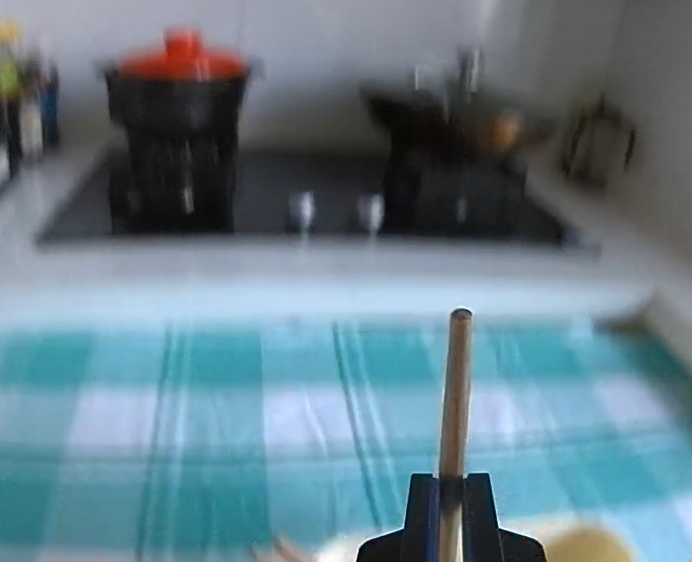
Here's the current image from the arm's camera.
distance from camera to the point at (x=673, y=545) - 36.4 centimetres
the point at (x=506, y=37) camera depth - 104.6 centimetres
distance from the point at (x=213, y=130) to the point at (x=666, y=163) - 80.9 centimetres
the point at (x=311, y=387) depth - 51.4 centimetres
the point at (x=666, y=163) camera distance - 91.5 centimetres
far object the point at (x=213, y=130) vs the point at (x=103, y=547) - The point at (x=213, y=130)
